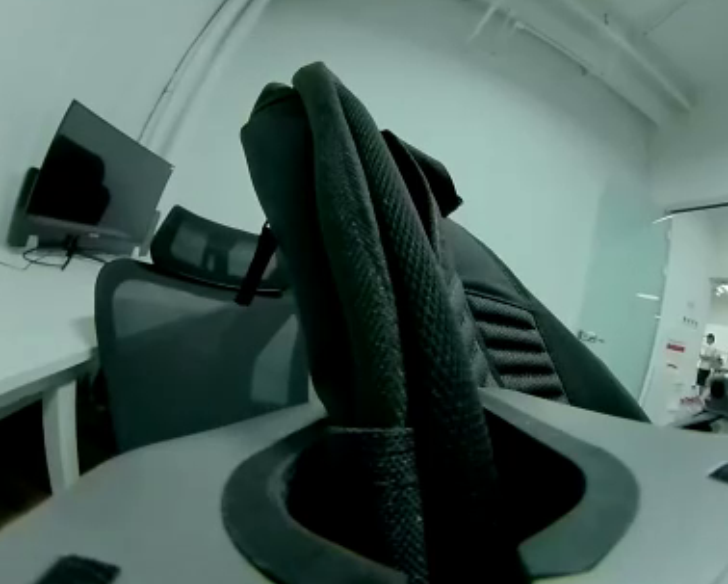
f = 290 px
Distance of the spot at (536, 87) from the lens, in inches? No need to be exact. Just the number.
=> 75
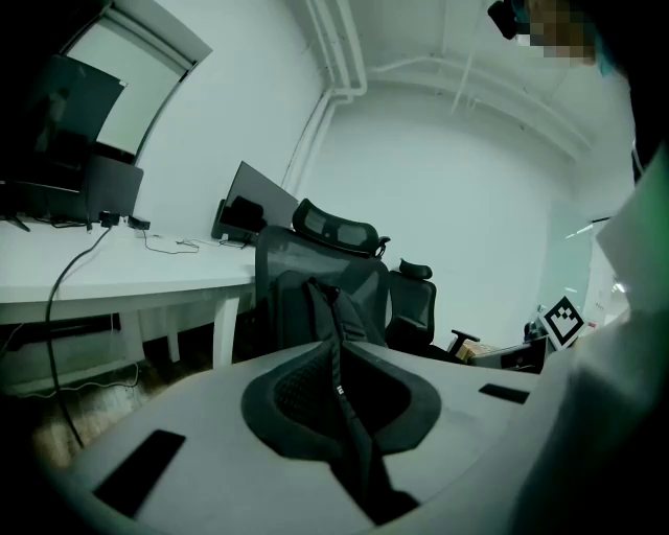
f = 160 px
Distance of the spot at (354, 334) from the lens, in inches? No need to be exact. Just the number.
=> 15
